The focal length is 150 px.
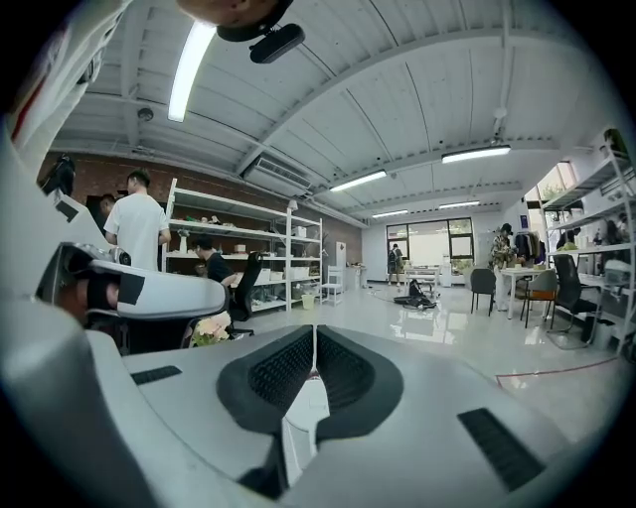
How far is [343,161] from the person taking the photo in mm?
2717

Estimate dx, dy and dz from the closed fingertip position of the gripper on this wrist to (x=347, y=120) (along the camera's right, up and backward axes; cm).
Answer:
(43.7, 196.2, -163.2)

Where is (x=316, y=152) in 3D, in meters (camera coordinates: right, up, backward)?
(-0.019, 1.857, -2.482)

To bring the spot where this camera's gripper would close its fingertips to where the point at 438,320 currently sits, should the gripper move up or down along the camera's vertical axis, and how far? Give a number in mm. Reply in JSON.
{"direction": "down", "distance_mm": 1087}

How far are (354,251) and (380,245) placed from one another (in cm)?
107.4

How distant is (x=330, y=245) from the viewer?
170.37 inches

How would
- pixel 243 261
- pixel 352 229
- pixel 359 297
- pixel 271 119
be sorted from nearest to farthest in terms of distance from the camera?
pixel 271 119 → pixel 243 261 → pixel 359 297 → pixel 352 229

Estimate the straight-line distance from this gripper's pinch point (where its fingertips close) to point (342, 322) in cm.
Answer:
248.2

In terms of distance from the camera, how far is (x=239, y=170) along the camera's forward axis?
101.45 inches

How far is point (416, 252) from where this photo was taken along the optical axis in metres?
5.132

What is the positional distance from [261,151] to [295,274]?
2337 millimetres

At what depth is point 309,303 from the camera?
298.5cm

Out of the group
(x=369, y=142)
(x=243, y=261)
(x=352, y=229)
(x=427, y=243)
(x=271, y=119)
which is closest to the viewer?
(x=271, y=119)

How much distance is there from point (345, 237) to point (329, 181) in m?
2.685

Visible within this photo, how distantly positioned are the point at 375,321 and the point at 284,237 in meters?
2.224

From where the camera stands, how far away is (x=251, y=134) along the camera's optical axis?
6.331ft

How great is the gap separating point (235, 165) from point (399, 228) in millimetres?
5609

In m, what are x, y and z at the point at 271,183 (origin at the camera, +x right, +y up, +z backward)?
(-0.981, 1.495, -2.991)

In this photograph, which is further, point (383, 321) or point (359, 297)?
point (359, 297)

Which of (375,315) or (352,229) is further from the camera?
(352,229)

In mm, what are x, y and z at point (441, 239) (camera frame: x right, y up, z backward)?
(4517, 470, -4559)

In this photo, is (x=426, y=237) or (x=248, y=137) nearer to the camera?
(x=248, y=137)

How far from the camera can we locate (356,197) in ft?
14.717

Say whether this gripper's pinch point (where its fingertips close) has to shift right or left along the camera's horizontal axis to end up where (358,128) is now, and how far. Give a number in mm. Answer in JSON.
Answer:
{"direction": "right", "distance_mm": 626}

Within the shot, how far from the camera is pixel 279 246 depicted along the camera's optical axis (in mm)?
3503

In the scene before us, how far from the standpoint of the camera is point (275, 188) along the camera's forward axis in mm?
3233

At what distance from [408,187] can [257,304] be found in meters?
4.551
